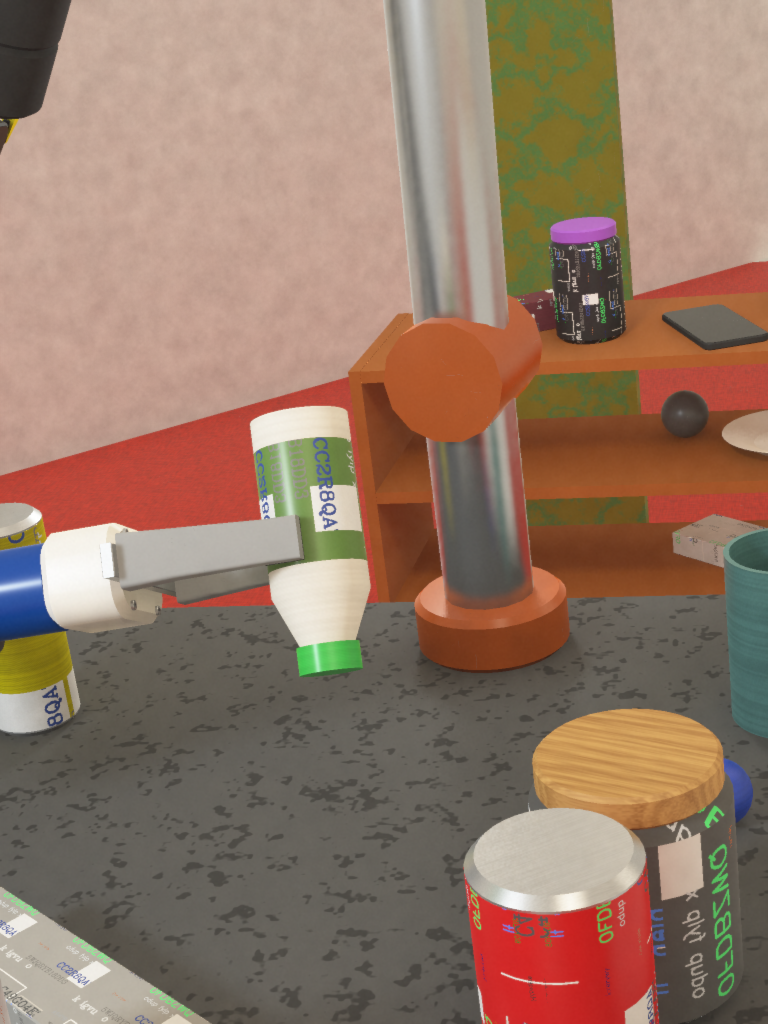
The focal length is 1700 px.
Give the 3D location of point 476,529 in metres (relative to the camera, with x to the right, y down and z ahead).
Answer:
(0.055, 0.010, 1.016)

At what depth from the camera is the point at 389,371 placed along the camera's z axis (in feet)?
3.23

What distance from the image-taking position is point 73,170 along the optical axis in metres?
4.03

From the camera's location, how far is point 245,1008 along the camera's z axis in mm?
751

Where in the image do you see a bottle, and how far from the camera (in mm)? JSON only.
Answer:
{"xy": [330, 532], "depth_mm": 788}

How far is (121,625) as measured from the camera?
83.0 cm

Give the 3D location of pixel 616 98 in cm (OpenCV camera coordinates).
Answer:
(35.6, -63.2, 260.5)

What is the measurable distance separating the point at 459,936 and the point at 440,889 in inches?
1.61

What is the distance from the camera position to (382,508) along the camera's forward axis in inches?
77.15

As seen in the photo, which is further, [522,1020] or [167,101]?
[167,101]

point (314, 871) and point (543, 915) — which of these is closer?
point (543, 915)

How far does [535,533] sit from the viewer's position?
2146 millimetres

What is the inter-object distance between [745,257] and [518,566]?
4368mm

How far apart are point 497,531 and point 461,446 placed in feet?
0.19

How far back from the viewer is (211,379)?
4.35 meters

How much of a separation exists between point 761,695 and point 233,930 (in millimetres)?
309

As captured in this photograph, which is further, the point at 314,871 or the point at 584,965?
the point at 314,871

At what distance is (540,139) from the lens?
2639 millimetres
